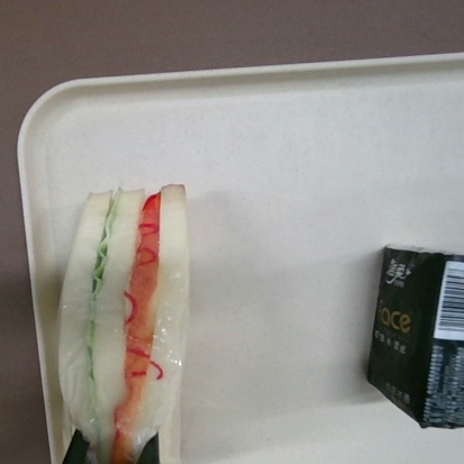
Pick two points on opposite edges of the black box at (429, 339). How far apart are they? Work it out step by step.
Actual size ~ 7.2 cm
Edges: (417, 422), (442, 253)
Size in the image = sqrt((442 - 417)**2 + (422 - 253)**2) = 171 px
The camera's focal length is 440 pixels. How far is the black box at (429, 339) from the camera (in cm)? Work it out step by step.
Depth = focal length * actual size / size in the image = 440 * 7.2 / 171 = 18.5 cm
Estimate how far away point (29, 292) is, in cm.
23.2
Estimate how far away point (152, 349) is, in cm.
14.3
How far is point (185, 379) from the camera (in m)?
0.235
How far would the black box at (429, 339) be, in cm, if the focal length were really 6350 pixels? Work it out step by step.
Depth = focal length * actual size / size in the image = 6350 * 7.2 / 171 = 267.4 cm
